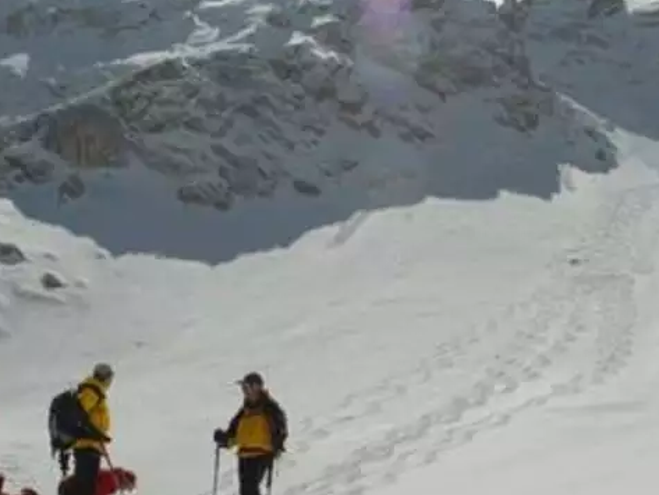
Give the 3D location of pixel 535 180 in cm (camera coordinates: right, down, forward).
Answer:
(941, -306, 5572)

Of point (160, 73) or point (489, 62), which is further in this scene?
point (489, 62)

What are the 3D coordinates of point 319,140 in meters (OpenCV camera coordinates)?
(-0.45, -4.95, 56.89)

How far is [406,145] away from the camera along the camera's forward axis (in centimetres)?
5810

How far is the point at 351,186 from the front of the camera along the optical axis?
173ft

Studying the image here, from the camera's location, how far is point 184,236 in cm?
4663

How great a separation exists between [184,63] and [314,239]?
16243 millimetres

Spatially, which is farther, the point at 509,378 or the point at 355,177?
the point at 355,177

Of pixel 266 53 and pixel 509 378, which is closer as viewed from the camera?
pixel 509 378

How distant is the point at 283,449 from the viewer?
1196 centimetres

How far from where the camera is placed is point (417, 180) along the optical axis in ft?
177

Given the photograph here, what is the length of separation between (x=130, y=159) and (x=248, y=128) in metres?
6.13

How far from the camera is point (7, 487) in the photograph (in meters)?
20.8

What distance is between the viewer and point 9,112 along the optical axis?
74.8 metres

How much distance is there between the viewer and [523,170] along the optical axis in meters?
57.0

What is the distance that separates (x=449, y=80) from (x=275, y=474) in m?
46.9

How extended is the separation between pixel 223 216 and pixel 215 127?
7.34m

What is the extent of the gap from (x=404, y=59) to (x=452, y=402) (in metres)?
41.9

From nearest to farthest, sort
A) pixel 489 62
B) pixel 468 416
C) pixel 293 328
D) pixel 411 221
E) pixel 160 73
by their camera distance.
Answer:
pixel 468 416, pixel 293 328, pixel 411 221, pixel 160 73, pixel 489 62

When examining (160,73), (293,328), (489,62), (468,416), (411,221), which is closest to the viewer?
(468,416)

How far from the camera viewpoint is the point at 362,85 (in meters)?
62.0

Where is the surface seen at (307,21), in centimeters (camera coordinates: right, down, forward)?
(-127, -1298, 7095)

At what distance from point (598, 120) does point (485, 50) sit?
8.54 metres
